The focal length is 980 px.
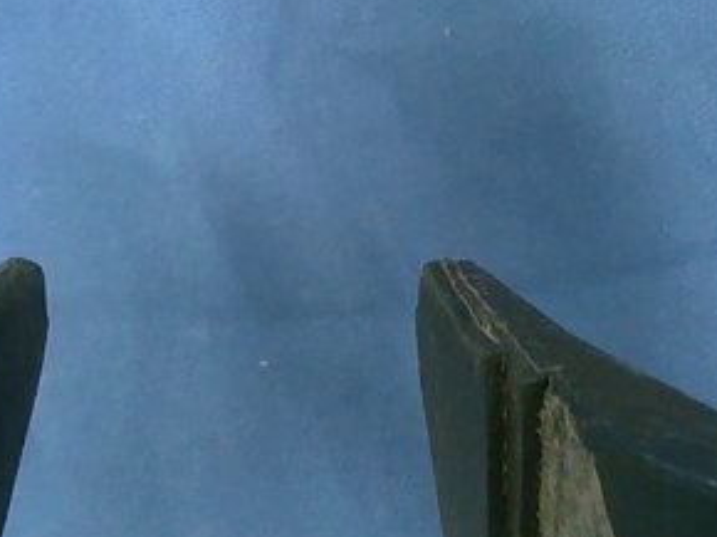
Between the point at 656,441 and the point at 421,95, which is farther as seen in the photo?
the point at 421,95

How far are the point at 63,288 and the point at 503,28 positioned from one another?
10.6cm

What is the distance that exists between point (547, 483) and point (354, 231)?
4.34 inches

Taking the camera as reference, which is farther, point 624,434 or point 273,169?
point 273,169

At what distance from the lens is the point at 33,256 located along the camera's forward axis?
0.207 meters

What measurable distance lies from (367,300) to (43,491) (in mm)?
85

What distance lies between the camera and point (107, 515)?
0.213 m

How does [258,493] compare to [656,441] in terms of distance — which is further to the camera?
[258,493]

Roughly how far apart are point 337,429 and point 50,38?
0.101 m

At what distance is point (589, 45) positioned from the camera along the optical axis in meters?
0.181

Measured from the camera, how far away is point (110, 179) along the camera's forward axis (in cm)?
20.1

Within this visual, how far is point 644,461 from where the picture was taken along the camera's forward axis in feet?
0.237

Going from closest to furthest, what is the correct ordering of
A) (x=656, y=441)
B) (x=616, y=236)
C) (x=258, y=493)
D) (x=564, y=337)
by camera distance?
(x=656, y=441)
(x=564, y=337)
(x=616, y=236)
(x=258, y=493)

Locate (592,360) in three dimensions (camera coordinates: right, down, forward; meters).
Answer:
(0.024, 0.009, 0.104)

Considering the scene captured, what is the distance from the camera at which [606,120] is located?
0.601 feet

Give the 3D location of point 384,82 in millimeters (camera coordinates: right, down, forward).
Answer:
(5, -36, 189)

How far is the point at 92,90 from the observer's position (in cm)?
19.9

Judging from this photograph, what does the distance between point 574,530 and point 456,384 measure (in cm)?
4.4

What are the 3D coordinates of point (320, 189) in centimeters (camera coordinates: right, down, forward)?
(-0.8, -1.6, 19.4)

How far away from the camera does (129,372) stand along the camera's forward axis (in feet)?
0.678

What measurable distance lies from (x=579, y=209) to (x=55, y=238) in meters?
0.108

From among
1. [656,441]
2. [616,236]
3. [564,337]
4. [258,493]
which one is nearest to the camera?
[656,441]

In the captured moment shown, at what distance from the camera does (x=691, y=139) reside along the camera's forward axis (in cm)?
18.1
